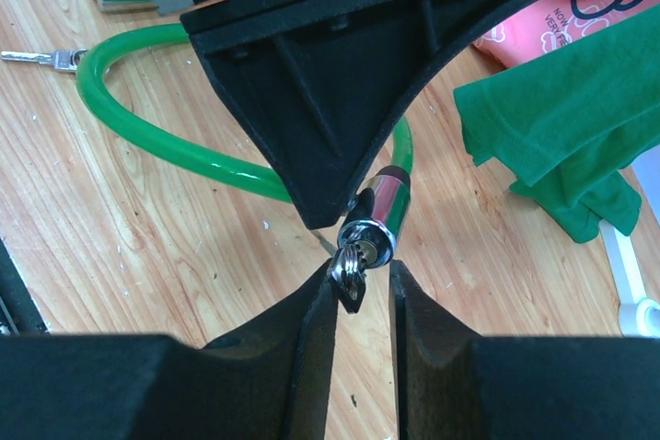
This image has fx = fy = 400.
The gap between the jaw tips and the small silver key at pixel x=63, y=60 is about 245 mm.
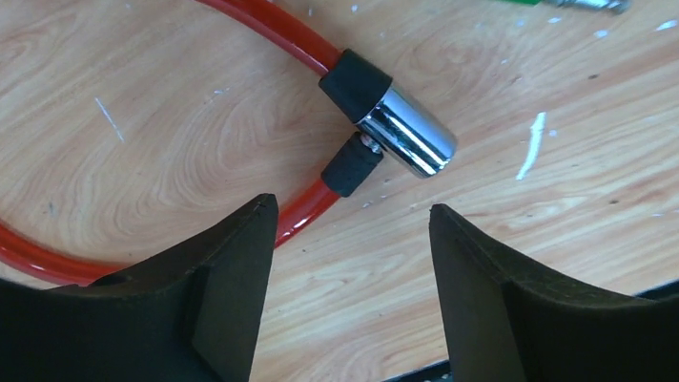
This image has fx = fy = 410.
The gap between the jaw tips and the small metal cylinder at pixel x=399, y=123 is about 38 mm.
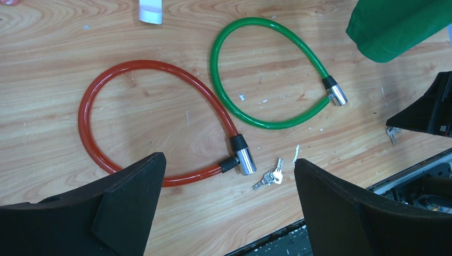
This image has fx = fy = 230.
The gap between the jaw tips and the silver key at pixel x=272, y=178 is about 241 mm.
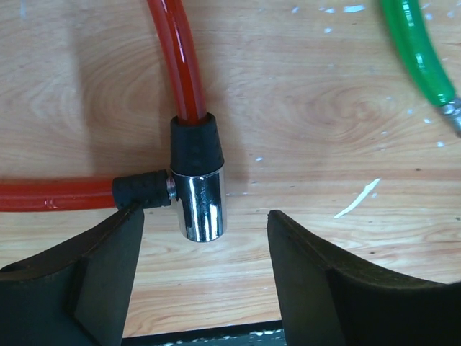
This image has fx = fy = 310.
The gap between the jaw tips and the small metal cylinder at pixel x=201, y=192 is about 14 mm.
